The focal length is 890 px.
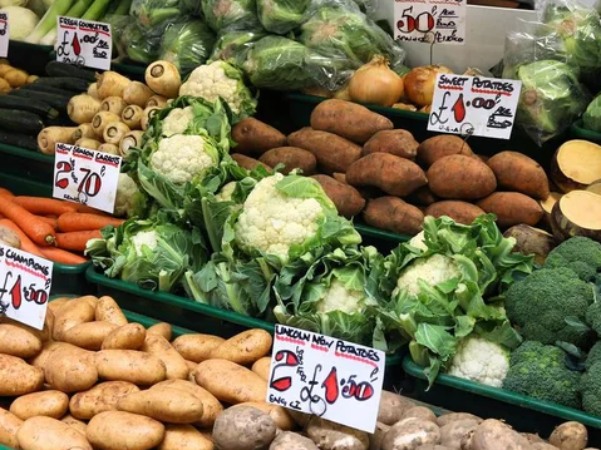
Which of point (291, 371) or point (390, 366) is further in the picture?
point (390, 366)

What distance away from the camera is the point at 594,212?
2.66m

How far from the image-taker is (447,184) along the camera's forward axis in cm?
285

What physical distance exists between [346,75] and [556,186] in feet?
3.10

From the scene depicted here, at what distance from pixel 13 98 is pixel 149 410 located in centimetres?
224

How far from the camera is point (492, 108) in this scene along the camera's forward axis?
9.39 feet

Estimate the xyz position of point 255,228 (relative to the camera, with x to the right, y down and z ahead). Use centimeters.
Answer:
(-13, 1, 254)

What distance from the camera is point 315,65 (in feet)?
11.3

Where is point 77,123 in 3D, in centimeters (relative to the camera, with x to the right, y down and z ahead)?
(-94, -43, 372)

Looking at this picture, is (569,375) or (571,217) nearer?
(569,375)

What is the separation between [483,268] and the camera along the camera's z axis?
2404 mm

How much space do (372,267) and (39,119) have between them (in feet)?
5.95

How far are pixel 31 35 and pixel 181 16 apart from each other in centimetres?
89

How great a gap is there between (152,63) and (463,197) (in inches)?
58.3

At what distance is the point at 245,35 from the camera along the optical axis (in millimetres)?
3577

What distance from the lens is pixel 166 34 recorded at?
3.79 meters

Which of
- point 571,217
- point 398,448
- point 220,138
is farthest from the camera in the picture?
point 220,138

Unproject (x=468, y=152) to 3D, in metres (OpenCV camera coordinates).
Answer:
(0.55, -0.24, 2.92)

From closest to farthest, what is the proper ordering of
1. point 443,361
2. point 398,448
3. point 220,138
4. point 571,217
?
point 398,448 → point 443,361 → point 571,217 → point 220,138

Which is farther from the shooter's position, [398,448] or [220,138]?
[220,138]

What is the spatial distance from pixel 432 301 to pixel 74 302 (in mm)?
979

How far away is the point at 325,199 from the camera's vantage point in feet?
8.68

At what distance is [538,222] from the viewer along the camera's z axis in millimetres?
2828
